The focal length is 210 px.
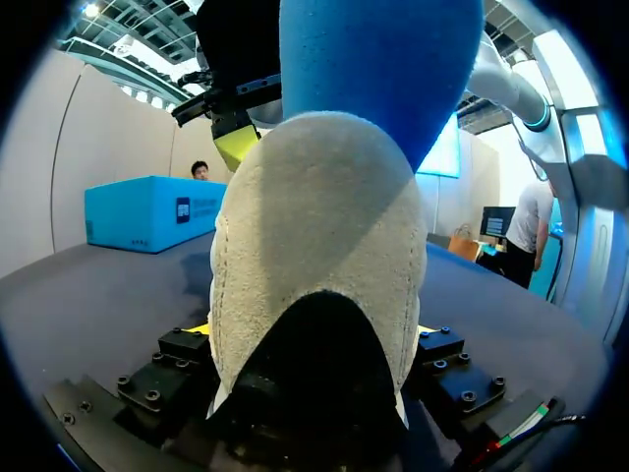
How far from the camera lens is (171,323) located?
5.27 inches

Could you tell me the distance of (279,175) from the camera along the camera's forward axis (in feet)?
0.201

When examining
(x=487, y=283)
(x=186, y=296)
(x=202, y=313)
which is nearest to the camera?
(x=202, y=313)

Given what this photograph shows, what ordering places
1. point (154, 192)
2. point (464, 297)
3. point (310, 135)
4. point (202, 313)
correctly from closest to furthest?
1. point (310, 135)
2. point (202, 313)
3. point (464, 297)
4. point (154, 192)

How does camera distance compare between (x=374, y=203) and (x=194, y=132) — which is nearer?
(x=374, y=203)

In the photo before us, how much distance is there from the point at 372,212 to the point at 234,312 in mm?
53

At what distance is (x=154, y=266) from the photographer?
0.242 metres

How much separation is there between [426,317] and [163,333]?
0.231 metres

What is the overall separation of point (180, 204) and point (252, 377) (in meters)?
0.430

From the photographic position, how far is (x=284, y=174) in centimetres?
6.1

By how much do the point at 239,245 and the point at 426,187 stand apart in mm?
2263

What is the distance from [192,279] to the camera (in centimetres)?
22.3

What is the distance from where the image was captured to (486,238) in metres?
1.920

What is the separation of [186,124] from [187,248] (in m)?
2.361

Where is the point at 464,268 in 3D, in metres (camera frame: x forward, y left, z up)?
(0.316, -0.287, -0.054)

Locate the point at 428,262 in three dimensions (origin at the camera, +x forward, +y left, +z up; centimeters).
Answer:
(36.1, -22.4, -4.2)

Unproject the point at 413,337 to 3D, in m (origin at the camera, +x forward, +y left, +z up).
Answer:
(0.064, -0.037, -0.036)

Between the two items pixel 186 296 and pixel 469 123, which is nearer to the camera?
pixel 186 296

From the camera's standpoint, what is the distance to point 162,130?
1.568m

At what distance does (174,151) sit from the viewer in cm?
181.6

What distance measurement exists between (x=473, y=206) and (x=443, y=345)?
267.6cm

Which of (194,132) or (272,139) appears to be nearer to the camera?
(272,139)

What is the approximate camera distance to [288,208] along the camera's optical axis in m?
0.060
